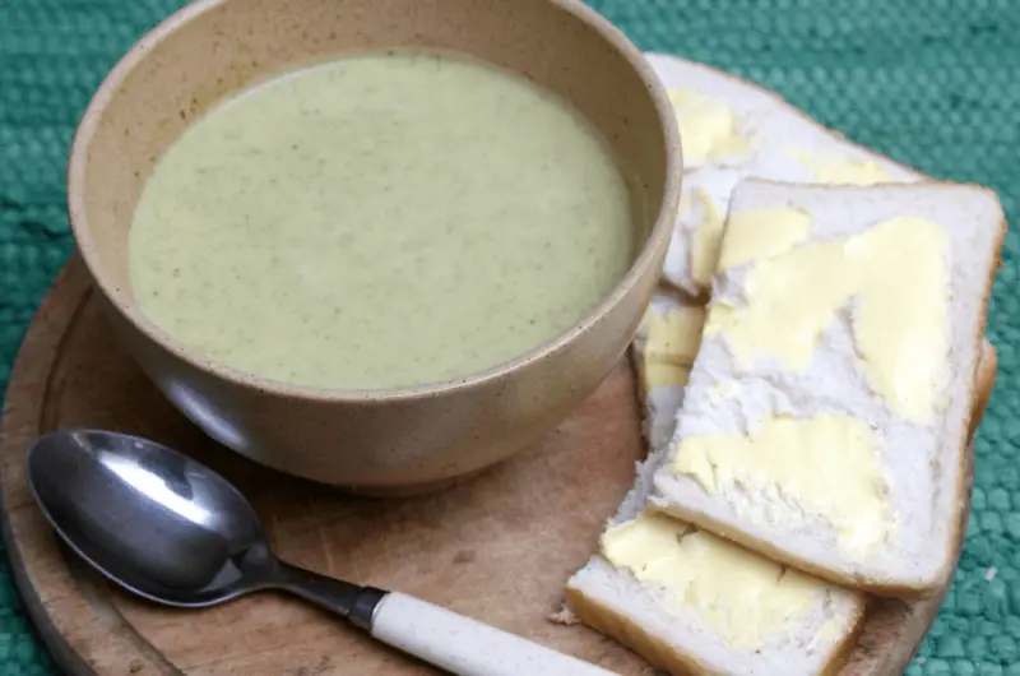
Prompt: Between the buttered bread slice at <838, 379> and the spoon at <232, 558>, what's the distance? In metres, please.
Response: approximately 0.159 m

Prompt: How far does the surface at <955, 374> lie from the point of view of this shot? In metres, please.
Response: approximately 0.482 m

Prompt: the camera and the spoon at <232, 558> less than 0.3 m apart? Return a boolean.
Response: false

